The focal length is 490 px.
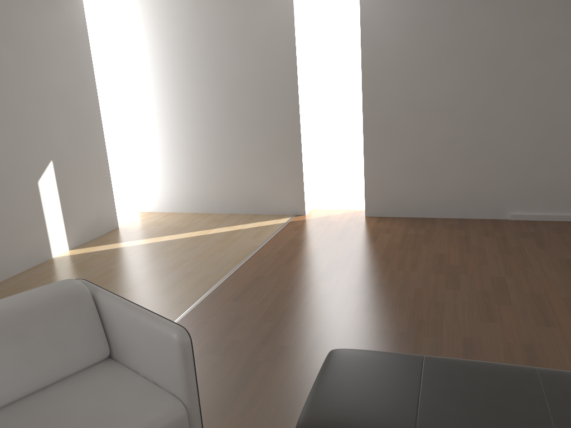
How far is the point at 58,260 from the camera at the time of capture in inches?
189

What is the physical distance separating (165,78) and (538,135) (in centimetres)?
415

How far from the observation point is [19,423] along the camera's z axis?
1.81 metres

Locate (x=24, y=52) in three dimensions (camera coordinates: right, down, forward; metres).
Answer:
(-2.38, -1.48, 4.52)

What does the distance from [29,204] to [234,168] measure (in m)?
2.27

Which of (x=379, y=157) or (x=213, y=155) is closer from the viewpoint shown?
(x=379, y=157)

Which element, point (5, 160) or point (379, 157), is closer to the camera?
point (5, 160)

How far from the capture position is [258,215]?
5960 millimetres

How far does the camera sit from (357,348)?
2.86 m

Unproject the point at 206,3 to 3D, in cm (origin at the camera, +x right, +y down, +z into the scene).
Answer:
(-88, -236, 552)

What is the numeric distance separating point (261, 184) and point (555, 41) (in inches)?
131

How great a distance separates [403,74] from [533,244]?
2.09 metres

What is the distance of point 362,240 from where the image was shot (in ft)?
15.7

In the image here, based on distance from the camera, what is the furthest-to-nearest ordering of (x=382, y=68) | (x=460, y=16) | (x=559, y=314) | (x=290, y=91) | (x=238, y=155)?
(x=238, y=155), (x=290, y=91), (x=382, y=68), (x=460, y=16), (x=559, y=314)

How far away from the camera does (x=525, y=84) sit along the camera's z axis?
187 inches

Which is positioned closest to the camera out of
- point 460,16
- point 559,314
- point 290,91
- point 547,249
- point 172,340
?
point 172,340

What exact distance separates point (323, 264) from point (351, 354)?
2.05 metres

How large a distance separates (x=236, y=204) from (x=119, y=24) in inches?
101

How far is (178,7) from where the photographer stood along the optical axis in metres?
5.64

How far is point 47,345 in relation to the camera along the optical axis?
2.04 meters

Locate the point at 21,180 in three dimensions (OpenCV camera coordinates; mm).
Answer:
(-2410, -303, 4513)

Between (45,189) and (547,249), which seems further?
(45,189)

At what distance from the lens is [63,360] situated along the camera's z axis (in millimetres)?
2068
